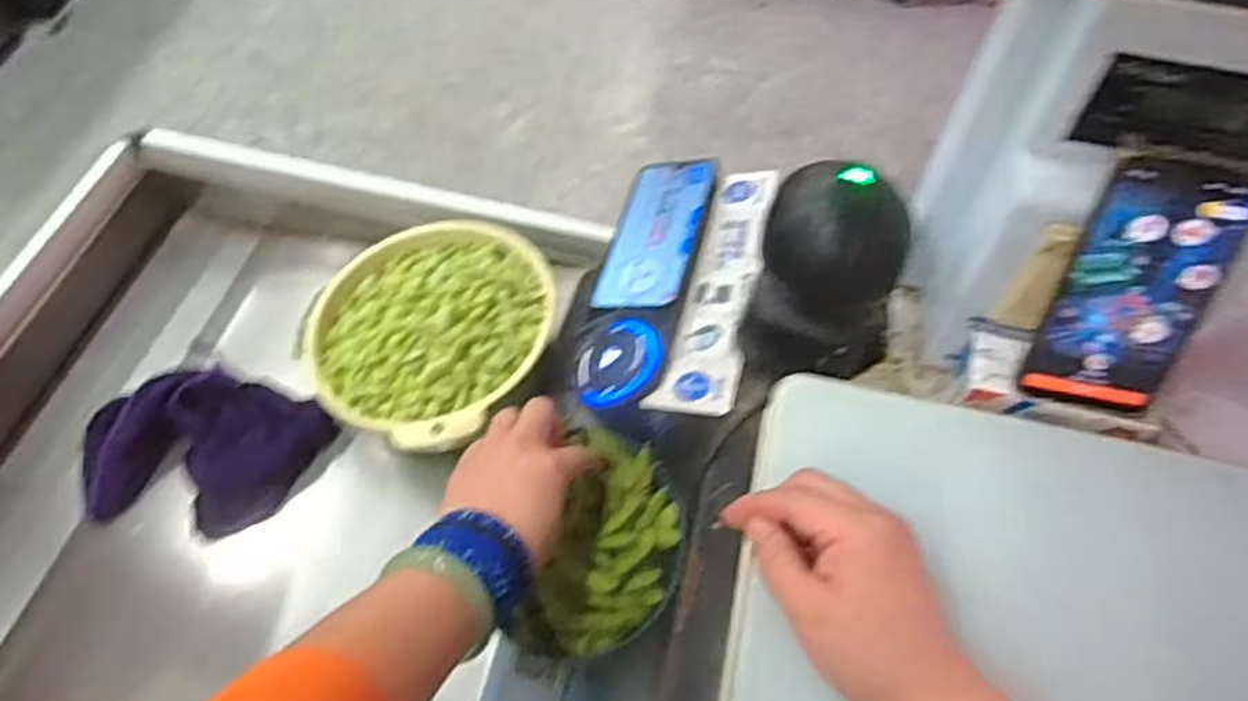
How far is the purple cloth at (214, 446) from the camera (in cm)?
71.6
